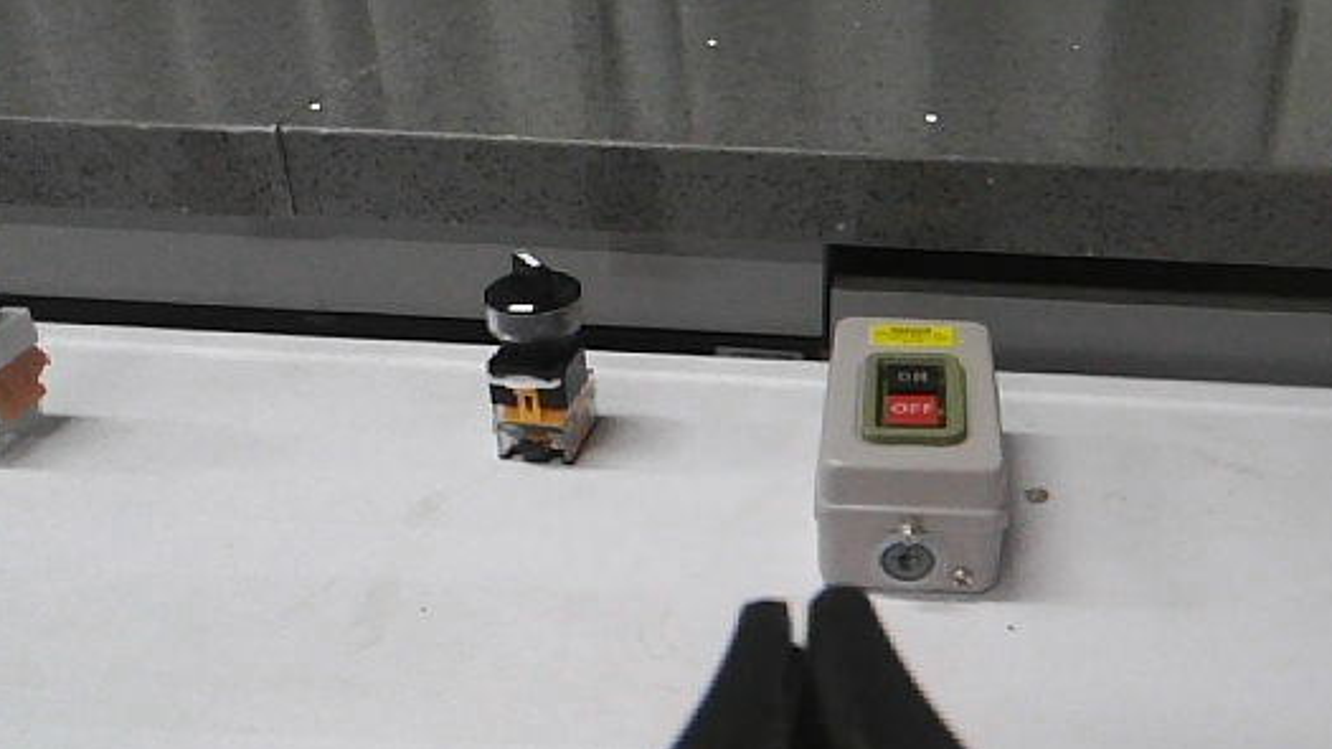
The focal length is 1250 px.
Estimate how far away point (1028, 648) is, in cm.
37.9
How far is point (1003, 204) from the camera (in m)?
0.488
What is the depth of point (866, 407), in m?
0.404
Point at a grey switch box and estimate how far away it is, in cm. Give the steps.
Position in the image: (917, 458)
Opposite edges: (820, 452), (1005, 461)
Size in pixels = √((1005 - 820)² + (461 - 452)²) = 185 px
True size ≈ 5.6 cm
Depth = focal length · true size / size in pixels = 1250 · 5.6 / 185 = 37.8 cm
